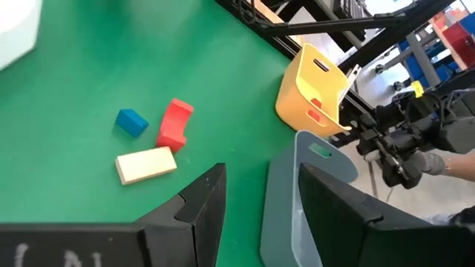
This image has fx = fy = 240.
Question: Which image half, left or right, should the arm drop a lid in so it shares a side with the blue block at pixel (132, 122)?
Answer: left

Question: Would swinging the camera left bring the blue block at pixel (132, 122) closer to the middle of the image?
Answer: yes

